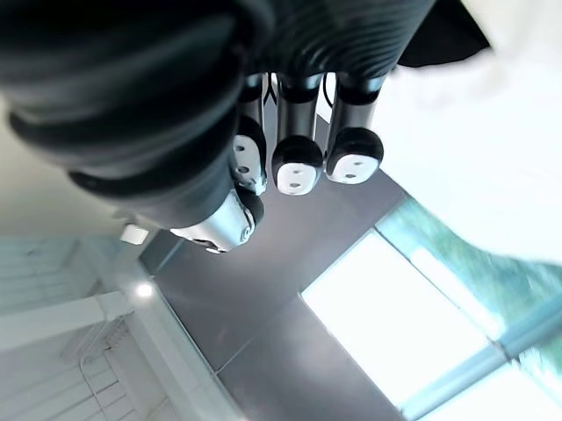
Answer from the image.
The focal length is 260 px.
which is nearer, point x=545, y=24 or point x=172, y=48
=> point x=172, y=48
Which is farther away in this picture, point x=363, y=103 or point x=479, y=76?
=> point x=479, y=76
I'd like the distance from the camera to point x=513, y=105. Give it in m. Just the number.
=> 0.388
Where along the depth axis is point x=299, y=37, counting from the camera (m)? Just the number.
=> 0.080
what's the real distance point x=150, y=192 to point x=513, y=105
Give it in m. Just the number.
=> 0.525
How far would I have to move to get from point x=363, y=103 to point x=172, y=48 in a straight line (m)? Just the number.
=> 0.104
